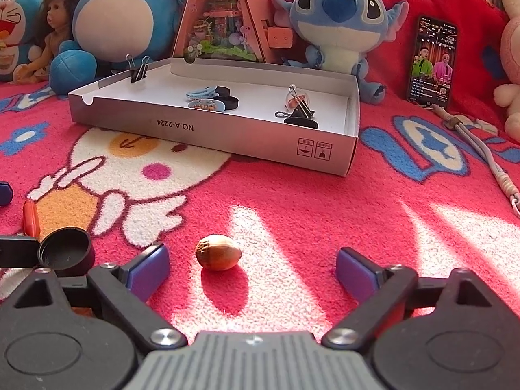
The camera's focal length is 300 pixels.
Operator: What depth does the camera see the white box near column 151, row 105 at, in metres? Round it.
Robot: About 0.25 metres from the camera.
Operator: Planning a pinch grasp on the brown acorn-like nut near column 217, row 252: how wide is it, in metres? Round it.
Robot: It measures about 0.02 metres.
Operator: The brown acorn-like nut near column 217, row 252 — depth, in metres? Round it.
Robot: Somewhere near 0.15 metres.
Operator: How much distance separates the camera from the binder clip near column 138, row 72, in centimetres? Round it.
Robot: 38 centimetres.
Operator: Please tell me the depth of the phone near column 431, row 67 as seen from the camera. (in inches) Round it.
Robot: Roughly 16 inches.
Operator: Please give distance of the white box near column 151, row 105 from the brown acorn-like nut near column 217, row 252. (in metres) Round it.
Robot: Close to 0.16 metres.
